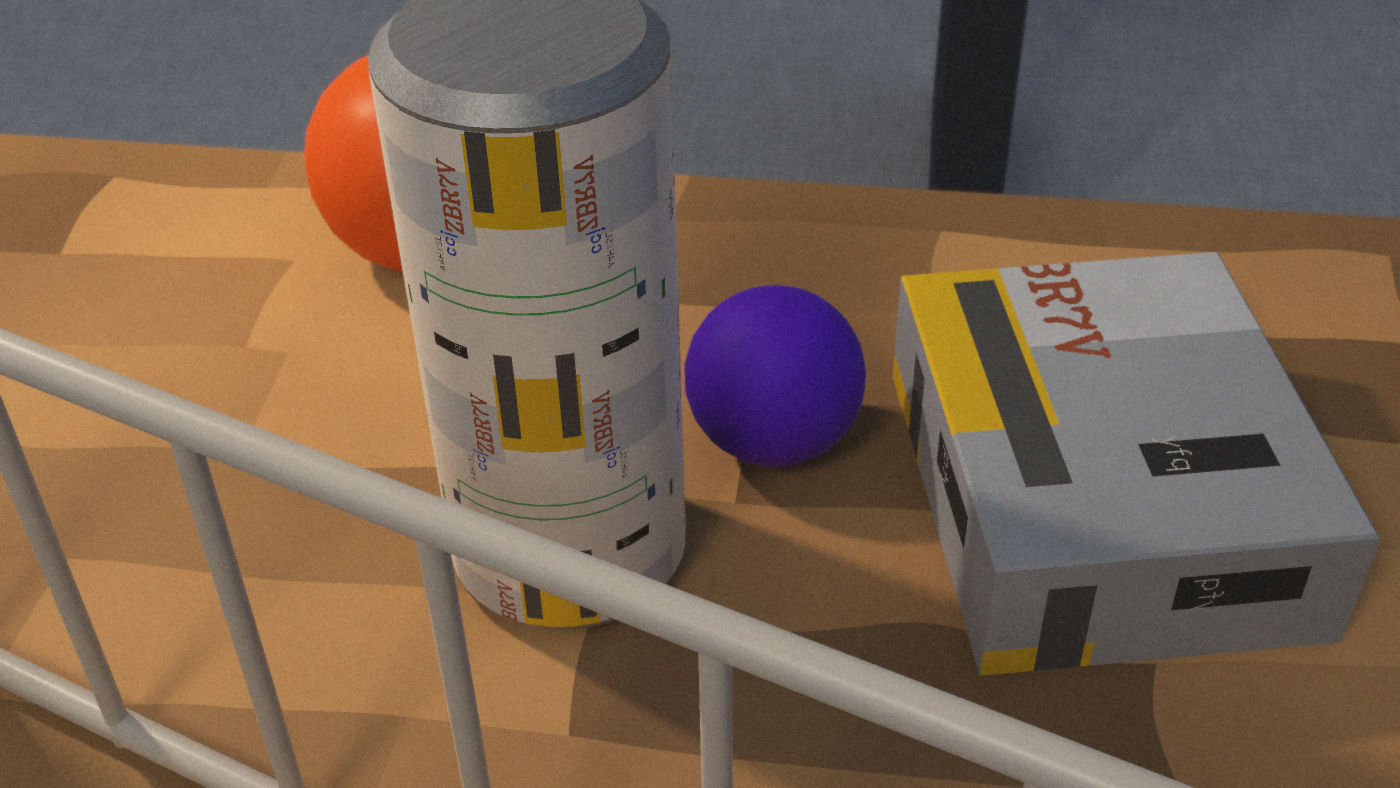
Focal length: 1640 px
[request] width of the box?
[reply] 0.087 m
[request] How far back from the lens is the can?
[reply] 0.288 m
